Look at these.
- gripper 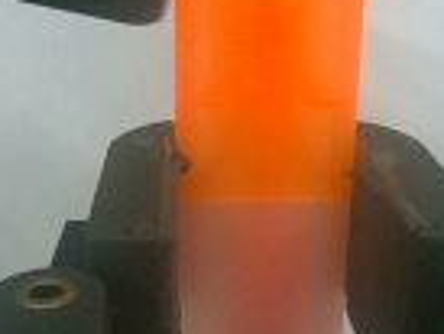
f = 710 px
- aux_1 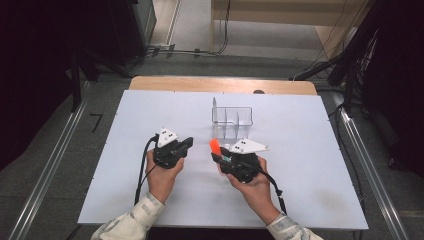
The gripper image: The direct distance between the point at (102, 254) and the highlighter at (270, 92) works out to 3.2 centimeters.
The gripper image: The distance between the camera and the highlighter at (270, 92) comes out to 9.1 centimeters.
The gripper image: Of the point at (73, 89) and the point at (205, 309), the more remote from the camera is the point at (73, 89).
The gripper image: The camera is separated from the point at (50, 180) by 24.7 centimeters.
